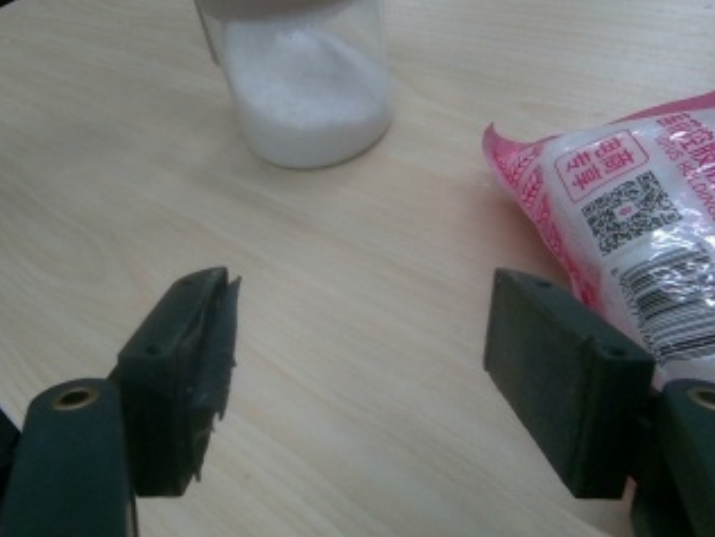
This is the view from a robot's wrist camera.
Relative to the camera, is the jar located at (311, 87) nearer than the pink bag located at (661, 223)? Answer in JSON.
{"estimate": false}
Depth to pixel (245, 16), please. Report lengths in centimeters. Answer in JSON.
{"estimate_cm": 18.3}
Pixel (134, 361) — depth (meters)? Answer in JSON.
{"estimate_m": 0.065}
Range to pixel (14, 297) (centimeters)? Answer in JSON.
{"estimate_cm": 20.9}
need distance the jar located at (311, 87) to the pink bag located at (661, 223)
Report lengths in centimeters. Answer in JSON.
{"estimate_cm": 13.8}
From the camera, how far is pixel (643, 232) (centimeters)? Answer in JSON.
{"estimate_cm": 13.9}
